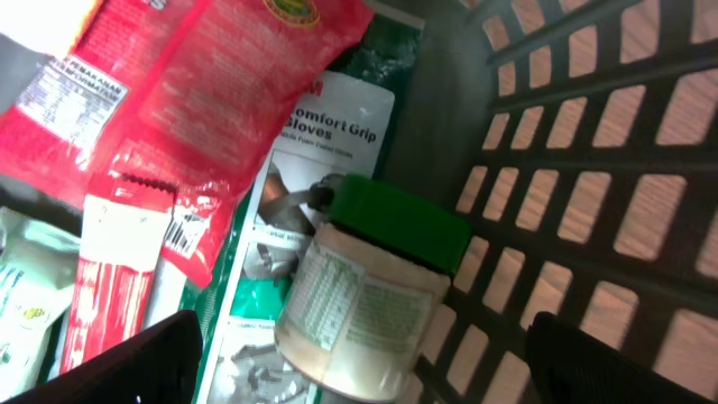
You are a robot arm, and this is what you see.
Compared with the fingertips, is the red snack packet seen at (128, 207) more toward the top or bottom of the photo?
top
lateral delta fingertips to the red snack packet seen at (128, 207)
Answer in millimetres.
94 left
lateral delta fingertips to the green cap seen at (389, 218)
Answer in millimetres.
12 right
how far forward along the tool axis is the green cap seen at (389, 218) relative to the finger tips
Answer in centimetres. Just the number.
6.2
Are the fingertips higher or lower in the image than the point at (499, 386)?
higher
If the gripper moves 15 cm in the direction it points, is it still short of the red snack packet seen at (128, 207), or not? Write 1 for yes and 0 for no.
0
